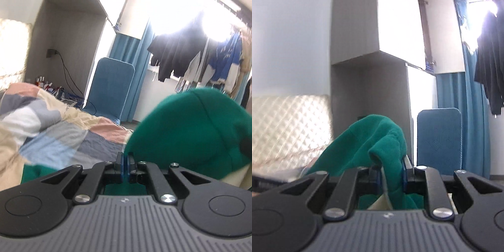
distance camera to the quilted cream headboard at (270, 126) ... 0.95 m
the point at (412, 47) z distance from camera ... 1.54 m
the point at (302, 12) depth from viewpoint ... 1.12 m
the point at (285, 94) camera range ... 1.10 m
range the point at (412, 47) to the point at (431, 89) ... 0.58 m
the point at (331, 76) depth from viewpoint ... 1.40 m
